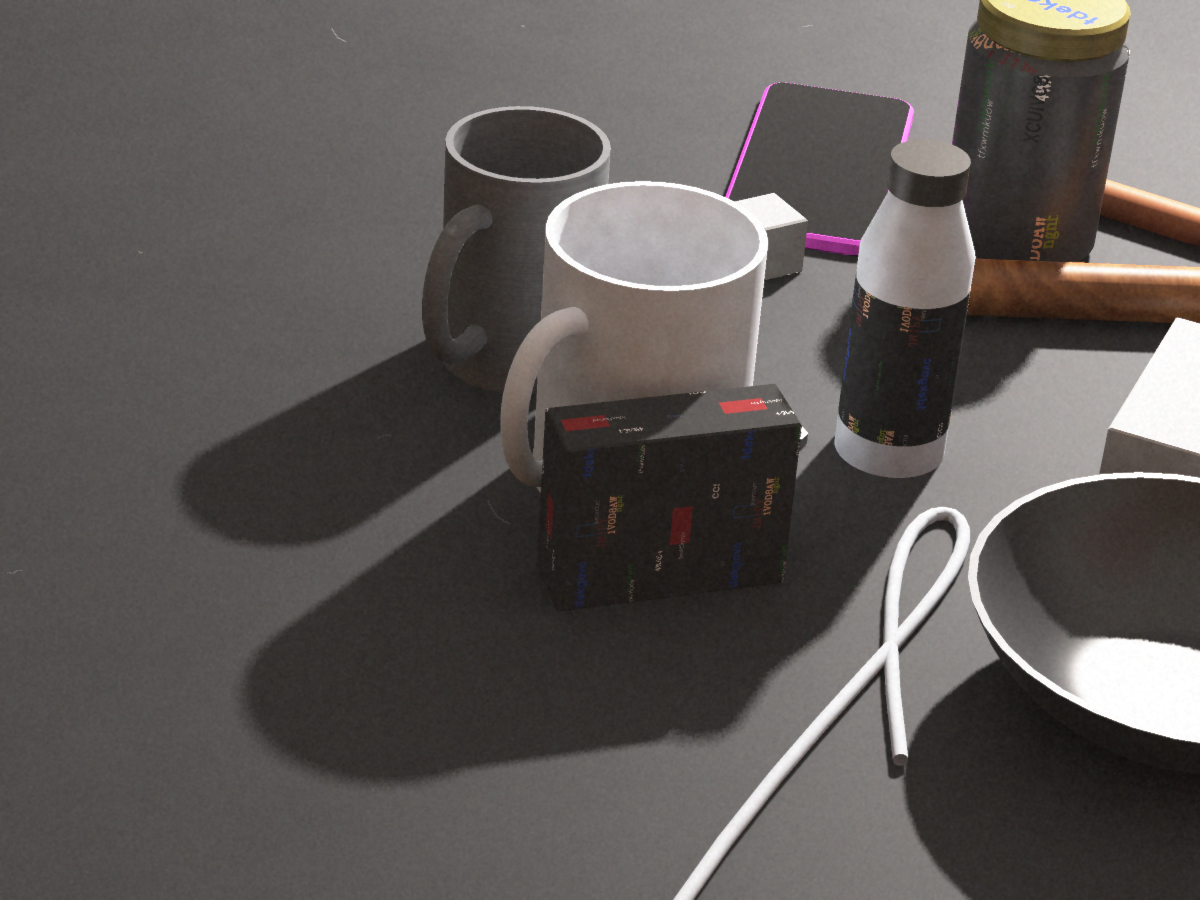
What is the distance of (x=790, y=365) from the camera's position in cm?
112.0

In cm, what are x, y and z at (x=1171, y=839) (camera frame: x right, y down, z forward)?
(19.0, 12.9, 88.4)

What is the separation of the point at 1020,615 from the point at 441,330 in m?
0.253

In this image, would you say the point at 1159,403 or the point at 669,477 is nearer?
the point at 669,477

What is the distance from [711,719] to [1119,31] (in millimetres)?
395

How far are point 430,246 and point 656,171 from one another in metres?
0.132

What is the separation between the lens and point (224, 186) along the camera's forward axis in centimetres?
122.1

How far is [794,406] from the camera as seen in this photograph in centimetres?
109.3

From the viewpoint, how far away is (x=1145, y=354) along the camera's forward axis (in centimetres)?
114.5

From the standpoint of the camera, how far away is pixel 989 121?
45.67 inches

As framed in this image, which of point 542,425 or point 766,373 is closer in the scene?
point 542,425

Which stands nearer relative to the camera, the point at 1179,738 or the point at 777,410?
the point at 1179,738

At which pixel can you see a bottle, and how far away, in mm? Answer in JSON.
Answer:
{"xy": [908, 316], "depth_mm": 1013}

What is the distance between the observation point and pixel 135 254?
1165 millimetres

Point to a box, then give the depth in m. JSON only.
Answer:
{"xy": [666, 495], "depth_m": 0.951}

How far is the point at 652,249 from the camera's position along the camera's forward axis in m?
1.032

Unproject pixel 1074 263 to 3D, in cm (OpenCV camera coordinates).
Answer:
(20.6, -8.1, 115.5)

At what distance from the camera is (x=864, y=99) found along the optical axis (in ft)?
4.323

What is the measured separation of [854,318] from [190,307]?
11.41 inches
